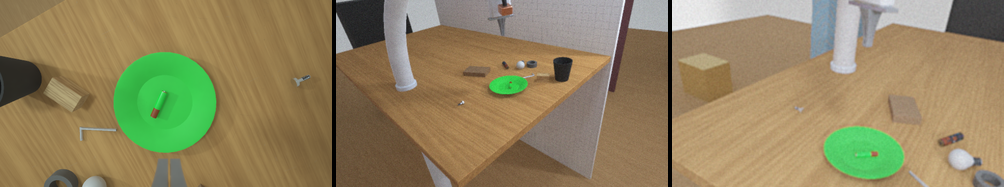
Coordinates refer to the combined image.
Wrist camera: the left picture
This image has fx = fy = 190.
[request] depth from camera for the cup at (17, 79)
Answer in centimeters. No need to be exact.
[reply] 25 centimeters
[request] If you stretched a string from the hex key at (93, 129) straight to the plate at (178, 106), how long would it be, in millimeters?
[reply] 143 millimeters
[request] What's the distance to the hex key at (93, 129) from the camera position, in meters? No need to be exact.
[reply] 0.31 meters
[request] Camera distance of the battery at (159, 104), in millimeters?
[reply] 293 millimeters
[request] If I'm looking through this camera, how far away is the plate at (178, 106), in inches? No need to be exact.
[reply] 12 inches
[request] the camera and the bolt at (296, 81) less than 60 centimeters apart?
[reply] Yes
